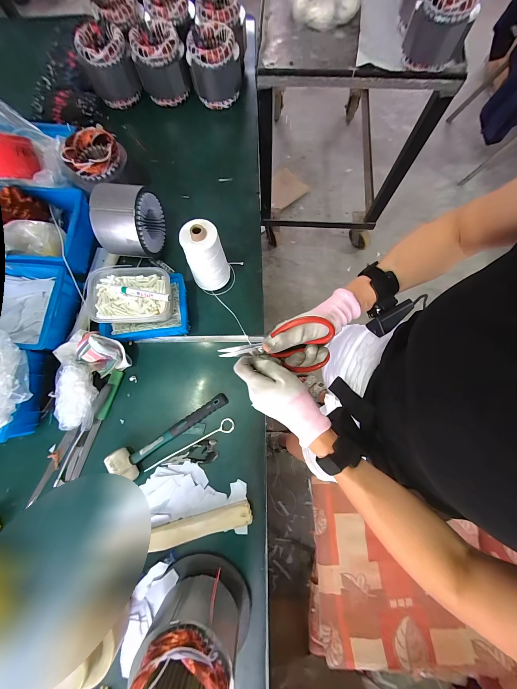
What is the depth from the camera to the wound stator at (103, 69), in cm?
67.7
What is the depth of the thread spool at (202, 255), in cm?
56.8
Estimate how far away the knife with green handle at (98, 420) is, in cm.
57.0
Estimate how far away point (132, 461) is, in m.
0.532
